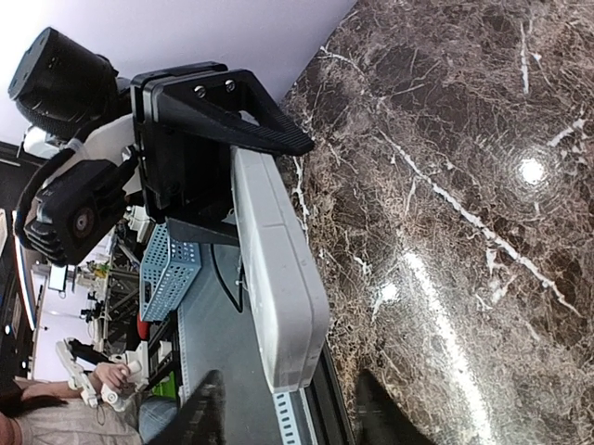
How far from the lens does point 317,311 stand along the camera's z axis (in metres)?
0.08

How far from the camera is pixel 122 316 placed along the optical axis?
10.097 ft

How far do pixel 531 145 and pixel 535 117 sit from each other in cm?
2.6

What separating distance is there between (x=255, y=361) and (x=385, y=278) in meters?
0.26

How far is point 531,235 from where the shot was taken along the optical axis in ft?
0.63

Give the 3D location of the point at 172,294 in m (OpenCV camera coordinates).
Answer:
(-0.291, 0.178, 0.748)

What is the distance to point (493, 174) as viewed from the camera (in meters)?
0.23

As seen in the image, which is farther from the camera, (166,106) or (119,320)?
(119,320)

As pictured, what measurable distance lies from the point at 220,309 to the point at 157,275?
434 mm

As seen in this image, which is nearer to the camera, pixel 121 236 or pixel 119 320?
pixel 119 320

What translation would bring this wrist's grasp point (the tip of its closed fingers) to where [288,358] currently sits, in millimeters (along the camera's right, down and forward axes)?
(0, -13, -8)

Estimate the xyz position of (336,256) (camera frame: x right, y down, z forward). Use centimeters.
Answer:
(5.6, 3.8, 36.7)

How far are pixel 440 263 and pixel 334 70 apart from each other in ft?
1.12

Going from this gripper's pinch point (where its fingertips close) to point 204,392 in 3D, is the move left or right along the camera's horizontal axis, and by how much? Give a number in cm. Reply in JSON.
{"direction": "left", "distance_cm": 2.3}

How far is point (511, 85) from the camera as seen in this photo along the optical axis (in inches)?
8.65

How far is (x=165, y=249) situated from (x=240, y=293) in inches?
18.78

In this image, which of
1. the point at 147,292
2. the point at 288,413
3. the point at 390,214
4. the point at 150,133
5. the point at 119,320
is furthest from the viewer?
the point at 119,320

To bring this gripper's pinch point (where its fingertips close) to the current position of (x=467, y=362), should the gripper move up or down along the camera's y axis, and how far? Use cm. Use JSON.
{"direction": "down", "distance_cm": 6.0}

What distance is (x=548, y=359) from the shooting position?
0.16 m

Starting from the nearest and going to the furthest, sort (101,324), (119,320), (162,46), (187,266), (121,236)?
(162,46) → (187,266) → (101,324) → (119,320) → (121,236)

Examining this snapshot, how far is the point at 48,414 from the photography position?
0.65m

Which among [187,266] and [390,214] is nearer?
[390,214]

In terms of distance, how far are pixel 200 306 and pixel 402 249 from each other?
1.640ft

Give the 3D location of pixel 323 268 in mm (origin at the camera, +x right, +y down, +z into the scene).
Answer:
(42, 54, 379)

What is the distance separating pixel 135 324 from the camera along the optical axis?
10.076 feet

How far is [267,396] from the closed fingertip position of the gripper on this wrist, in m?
0.36

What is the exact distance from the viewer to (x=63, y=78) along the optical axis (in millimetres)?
153
